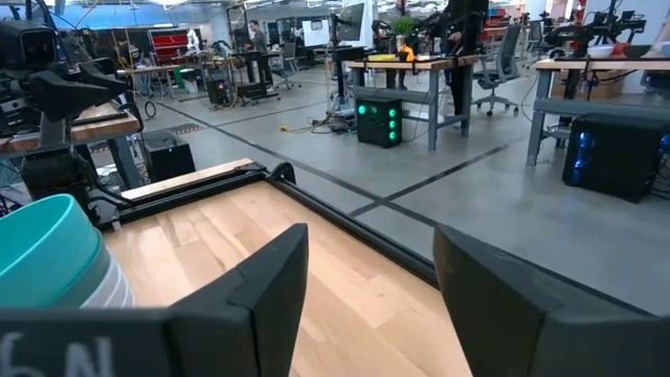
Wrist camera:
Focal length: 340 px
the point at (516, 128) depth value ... 4.14 m
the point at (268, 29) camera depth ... 5.67 m
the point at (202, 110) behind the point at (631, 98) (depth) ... 2.87 m
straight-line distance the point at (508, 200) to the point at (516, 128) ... 2.04 m
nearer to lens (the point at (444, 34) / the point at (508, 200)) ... the point at (508, 200)
